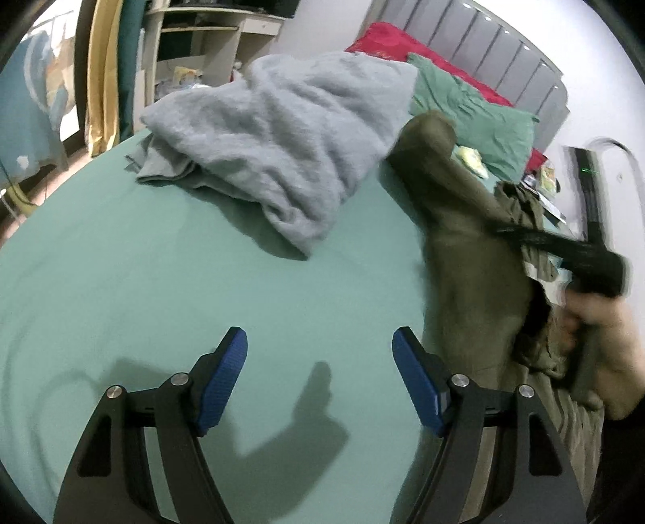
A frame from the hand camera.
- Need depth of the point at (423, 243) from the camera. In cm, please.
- I'd estimate 28.9cm.
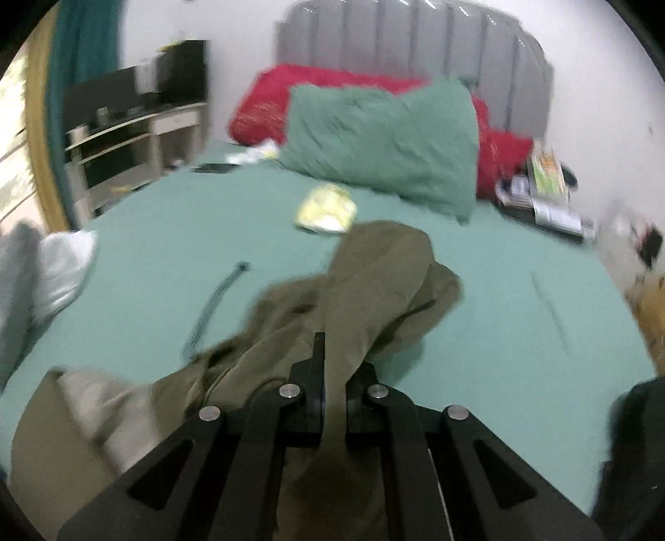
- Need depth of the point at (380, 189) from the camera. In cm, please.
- I'd estimate 64.4cm.
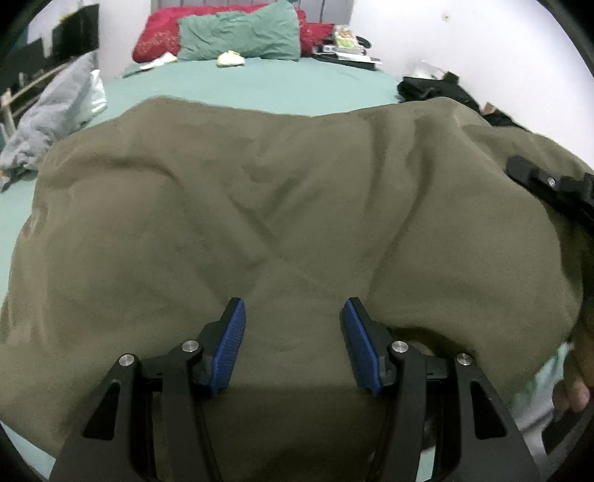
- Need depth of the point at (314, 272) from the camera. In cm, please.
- I'd estimate 11.9cm.
